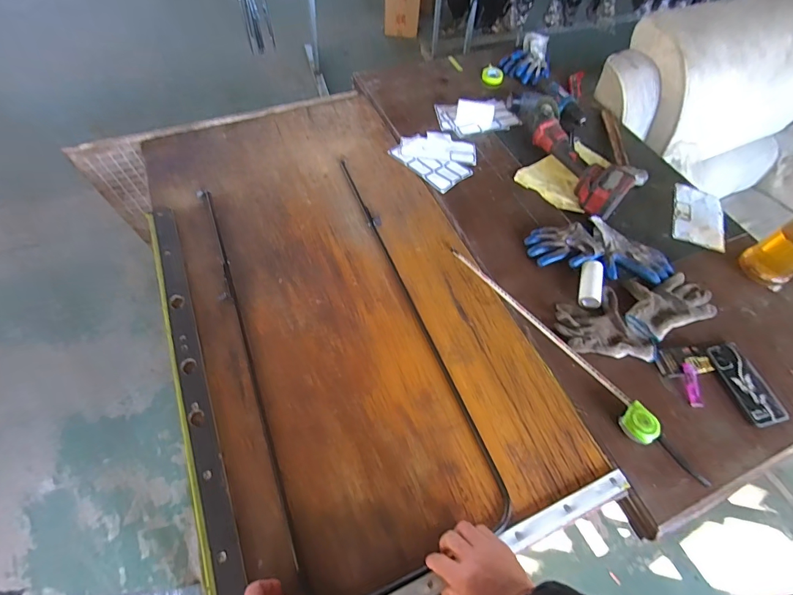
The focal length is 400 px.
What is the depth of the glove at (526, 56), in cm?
131.9
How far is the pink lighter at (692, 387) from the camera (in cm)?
74.7
